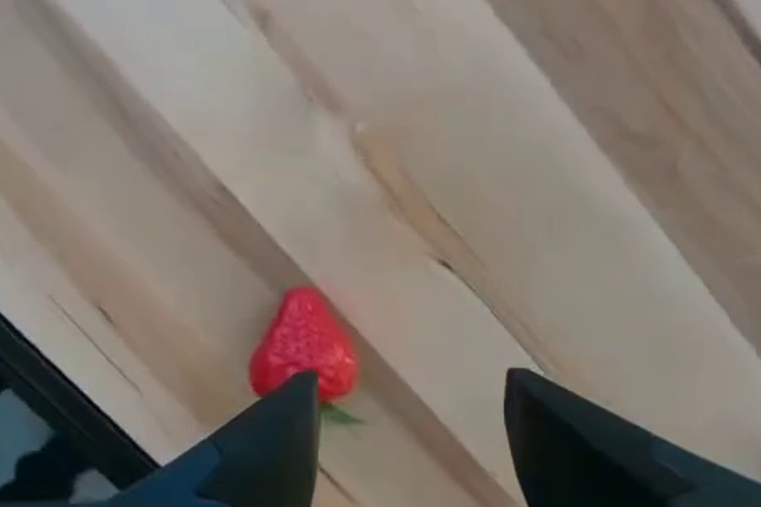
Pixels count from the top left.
Along the line the hand is pointing, how far ahead of the fingertips does the strawberry lie? [m]
About 0.041 meters

Which way should the end effector shift to line up with the strawberry, left or right?
Left

